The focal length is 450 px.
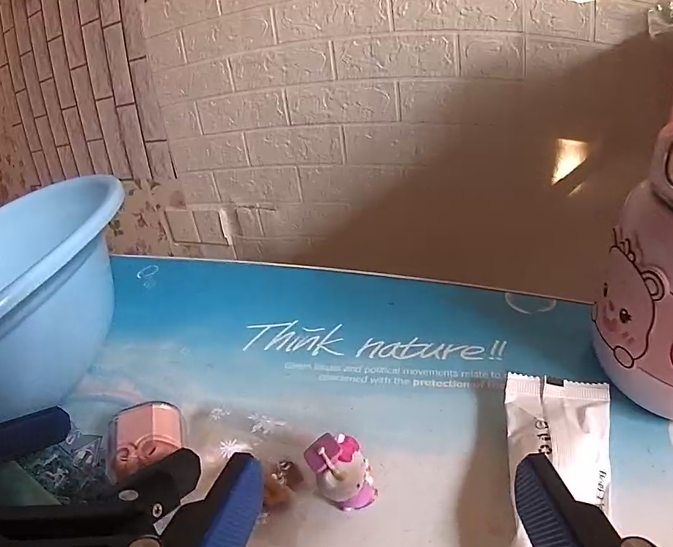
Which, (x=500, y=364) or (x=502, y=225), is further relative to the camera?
(x=502, y=225)

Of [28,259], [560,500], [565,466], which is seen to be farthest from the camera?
[28,259]

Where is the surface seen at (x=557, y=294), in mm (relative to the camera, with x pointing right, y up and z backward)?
(401, -30, -750)

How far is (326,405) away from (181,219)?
885 millimetres

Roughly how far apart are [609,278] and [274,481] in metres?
0.182

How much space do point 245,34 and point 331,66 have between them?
0.171 m

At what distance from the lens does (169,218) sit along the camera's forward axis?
101.7 cm

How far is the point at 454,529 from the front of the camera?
15.2 cm

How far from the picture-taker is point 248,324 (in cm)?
28.5

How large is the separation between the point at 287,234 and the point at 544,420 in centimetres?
77.7

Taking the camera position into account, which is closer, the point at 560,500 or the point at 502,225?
the point at 560,500

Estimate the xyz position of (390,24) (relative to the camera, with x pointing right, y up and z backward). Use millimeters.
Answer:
(70, 385, -611)

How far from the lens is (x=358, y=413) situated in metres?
0.212

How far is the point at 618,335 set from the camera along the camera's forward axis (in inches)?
7.12

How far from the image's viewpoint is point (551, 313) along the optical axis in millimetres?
257

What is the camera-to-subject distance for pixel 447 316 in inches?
10.50

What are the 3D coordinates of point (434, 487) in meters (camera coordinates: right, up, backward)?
(0.040, -0.089, -0.170)

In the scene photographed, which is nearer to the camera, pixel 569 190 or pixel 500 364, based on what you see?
pixel 500 364

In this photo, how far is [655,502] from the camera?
0.458ft

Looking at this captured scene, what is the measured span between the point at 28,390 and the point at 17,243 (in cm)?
19.6

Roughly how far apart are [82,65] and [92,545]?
1087 millimetres

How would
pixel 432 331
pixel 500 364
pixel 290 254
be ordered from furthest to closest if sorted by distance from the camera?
pixel 290 254 > pixel 432 331 > pixel 500 364

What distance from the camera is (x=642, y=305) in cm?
16.3
